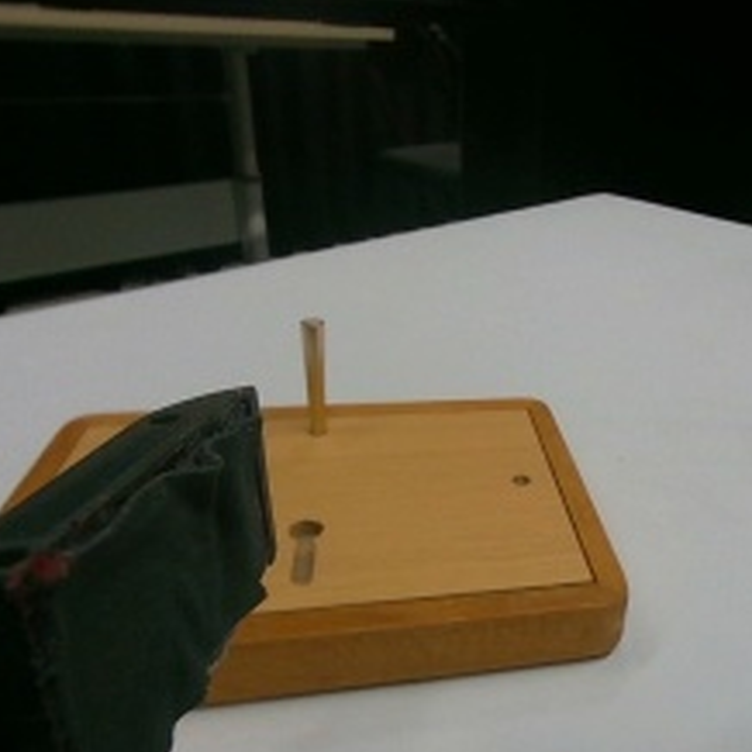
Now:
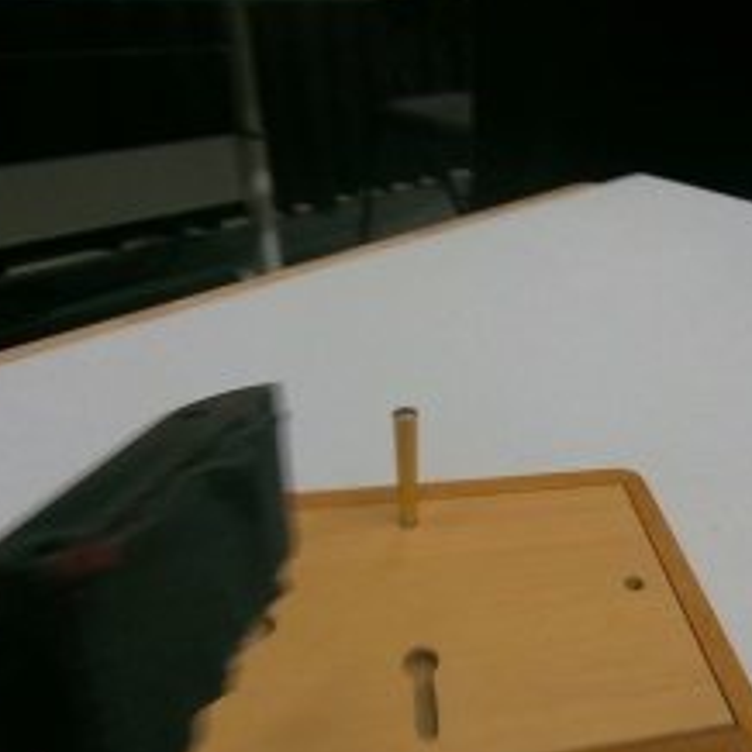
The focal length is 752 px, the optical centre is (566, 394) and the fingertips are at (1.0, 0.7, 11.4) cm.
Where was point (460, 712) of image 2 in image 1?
[336, 565]
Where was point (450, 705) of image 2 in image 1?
[327, 560]
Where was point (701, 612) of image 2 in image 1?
[580, 501]
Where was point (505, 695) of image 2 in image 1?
[380, 555]
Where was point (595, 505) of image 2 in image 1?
[497, 423]
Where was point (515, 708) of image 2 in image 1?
[388, 565]
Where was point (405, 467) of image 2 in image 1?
[314, 380]
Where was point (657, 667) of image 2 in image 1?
[528, 539]
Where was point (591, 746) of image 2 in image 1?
[453, 594]
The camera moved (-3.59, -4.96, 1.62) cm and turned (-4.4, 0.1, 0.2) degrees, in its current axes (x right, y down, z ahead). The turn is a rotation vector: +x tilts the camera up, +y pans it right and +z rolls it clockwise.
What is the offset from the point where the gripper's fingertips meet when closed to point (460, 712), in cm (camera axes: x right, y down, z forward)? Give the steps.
Match in image 1: (336, 565)
Lens distortion: small
With the camera's turn undone = (336, 565) rotated by (4.4, -0.1, -0.2) degrees = (338, 506)
Parallax in y = 506 - 712 = -206 px
Pixels from centre = 506 - 394 = 112 px
Depth = (focal length * move down - pixels from centre * move ahead) / parallax = (752 * (-4.96) - 112 * 1.62) / (-206) = (-3729.92 - 181.44) / (-206) = -3911.36 / (-206) = 19.0 cm
Right of the camera = (x - centre x) * depth / focal length = (460 - 566) * 19.0 / 752 = -2.7 cm
Down from the camera = (y - centre y) * depth / focal length = (712 - 394) * 19.0 / 752 = 8.0 cm
From the fingertips = (right, down, depth) - fingertips = (-2.7, 8.0, 19.0) - (1.0, 0.7, 11.4) = (-3.7, 7.3, 7.6) cm
Between the fingers? no
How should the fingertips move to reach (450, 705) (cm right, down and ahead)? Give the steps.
Match in image 1: (327, 560)
Lens distortion: small
With the camera's turn undone = (327, 560) rotated by (4.4, -0.1, -0.2) degrees = (329, 501)
Parallax in y = 501 - 705 = -204 px
Pixels from centre = 501 - 394 = 107 px
Depth = (focal length * move down - pixels from centre * move ahead) / parallax = (752 * (-4.96) - 107 * 1.62) / (-204) = (-3729.92 - 173.34) / (-204) = -3903.26 / (-204) = 19.1 cm
Right of the camera = (x - centre x) * depth / focal length = (450 - 566) * 19.1 / 752 = -2.9 cm
Down from the camera = (y - centre y) * depth / focal length = (705 - 394) * 19.1 / 752 = 7.9 cm
From the fingertips = (right, down, depth) - fingertips = (-2.9, 7.9, 19.1) - (1.0, 0.7, 11.4) = (-3.9, 7.2, 7.7) cm
Between the fingers? no
